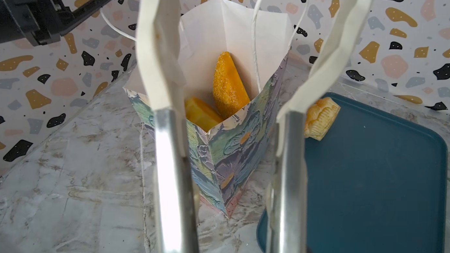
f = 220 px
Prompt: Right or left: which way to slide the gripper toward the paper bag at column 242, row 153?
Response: right

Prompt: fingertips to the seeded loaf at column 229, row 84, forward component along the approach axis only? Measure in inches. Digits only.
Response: 11.2

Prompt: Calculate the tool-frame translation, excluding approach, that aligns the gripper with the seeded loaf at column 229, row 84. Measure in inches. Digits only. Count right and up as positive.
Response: (-0.2, -1.5)

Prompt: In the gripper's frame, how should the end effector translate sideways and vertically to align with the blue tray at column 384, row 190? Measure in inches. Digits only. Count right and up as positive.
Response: (11.1, -8.6)

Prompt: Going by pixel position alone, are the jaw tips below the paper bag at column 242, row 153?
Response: yes

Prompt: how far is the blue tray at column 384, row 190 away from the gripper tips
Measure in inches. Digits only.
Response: 16.9

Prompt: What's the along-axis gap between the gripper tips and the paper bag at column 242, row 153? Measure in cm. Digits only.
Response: 16.1

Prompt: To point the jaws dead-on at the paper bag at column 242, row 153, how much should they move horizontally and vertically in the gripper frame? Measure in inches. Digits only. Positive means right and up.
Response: (0.5, -3.1)

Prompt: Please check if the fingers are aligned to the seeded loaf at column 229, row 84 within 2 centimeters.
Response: no

